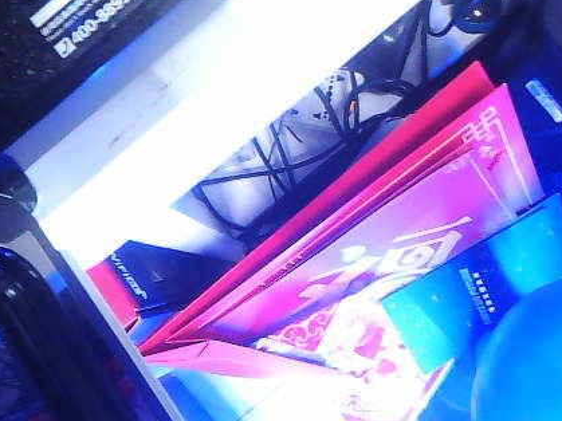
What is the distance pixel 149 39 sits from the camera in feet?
0.978

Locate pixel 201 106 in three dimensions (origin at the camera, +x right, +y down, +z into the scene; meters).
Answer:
(-0.045, -0.059, 0.344)

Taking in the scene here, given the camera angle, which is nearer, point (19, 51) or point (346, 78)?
point (19, 51)

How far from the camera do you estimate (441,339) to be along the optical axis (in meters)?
0.748

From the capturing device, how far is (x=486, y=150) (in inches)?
22.00

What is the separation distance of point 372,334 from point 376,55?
0.339 meters

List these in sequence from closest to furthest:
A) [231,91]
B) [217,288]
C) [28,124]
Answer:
[28,124], [231,91], [217,288]

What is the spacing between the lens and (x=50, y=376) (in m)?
0.254

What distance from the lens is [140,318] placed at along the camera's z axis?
47.1 centimetres

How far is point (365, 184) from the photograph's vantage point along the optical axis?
0.535m

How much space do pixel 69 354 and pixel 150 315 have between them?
0.748 ft

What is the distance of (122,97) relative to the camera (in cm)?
33.9

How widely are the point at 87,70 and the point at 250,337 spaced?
1.308 ft

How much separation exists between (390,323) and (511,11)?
381 millimetres

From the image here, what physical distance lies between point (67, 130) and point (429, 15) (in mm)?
524

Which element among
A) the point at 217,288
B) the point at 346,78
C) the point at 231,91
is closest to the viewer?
the point at 231,91

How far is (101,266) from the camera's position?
46.5 centimetres

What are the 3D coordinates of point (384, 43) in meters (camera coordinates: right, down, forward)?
(0.117, -0.190, 0.697)

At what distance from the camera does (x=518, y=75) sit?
25.67 inches

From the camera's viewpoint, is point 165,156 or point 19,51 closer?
point 19,51

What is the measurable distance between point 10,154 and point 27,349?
0.094 meters

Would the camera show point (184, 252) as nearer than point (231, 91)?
No

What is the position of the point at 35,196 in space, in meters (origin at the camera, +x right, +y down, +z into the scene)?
(-0.124, -0.007, 0.302)
